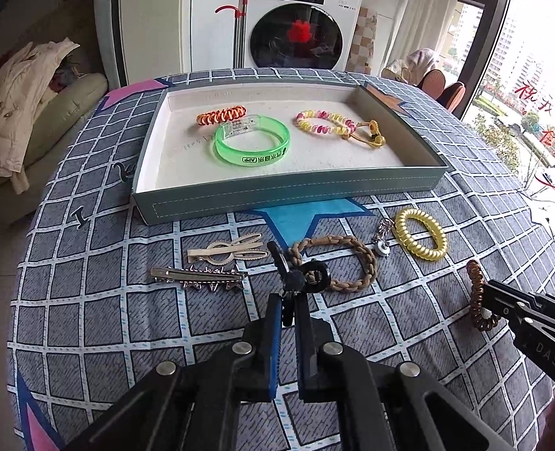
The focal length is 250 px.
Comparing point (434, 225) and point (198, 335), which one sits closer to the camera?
point (198, 335)

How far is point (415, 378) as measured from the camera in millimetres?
52

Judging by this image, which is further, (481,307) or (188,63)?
(188,63)

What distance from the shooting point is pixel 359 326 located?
14.0 centimetres

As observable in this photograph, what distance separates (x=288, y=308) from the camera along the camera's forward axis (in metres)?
0.114

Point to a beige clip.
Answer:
(228, 249)

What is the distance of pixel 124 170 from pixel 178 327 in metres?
0.176

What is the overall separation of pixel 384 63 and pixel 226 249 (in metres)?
1.708

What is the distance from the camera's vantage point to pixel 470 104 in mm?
886

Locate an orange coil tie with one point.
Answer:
(221, 115)

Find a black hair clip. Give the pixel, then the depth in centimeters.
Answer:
(294, 276), 11.6 centimeters

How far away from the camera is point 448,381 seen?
113 millimetres

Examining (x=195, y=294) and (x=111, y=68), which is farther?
(x=111, y=68)

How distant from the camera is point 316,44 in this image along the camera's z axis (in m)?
1.042

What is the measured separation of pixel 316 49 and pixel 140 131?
121.4cm

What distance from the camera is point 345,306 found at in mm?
149

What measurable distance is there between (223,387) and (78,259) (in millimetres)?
179

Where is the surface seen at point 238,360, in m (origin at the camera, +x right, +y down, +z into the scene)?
(-0.013, 0.042, 0.068)

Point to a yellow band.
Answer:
(370,133)

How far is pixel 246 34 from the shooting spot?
37.66 inches

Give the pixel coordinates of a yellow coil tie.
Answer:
(420,234)

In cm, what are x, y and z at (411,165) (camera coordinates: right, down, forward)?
(15.9, -7.4, 25.5)

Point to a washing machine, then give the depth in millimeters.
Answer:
(302,29), 963 millimeters
